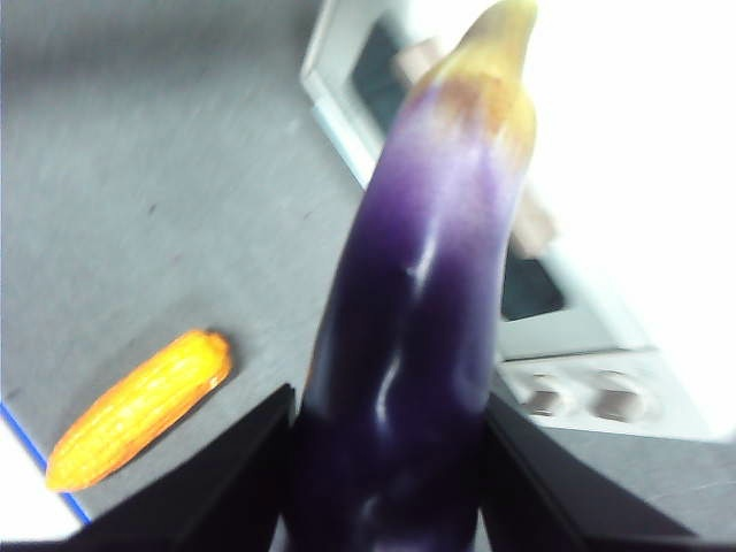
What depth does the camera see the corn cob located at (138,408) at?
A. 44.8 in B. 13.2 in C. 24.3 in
B
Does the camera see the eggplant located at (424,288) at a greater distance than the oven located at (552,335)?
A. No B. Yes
A
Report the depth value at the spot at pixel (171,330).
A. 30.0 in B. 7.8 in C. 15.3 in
C
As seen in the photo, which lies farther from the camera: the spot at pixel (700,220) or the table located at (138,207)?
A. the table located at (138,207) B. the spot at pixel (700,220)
A
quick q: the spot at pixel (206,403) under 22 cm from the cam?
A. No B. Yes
A
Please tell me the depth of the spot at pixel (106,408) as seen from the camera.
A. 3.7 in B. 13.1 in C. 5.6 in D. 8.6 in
B
